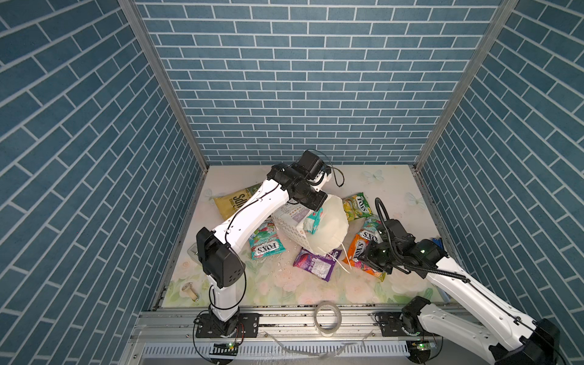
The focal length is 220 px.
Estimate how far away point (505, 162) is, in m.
0.736
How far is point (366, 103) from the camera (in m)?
0.988
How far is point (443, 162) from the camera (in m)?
1.062
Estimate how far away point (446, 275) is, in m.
0.477
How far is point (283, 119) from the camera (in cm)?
104.6
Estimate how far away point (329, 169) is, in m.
0.719
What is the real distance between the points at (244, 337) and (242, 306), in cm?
10.4
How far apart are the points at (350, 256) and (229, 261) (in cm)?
57.8
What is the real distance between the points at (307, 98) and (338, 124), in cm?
19.8
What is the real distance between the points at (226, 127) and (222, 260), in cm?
80.9
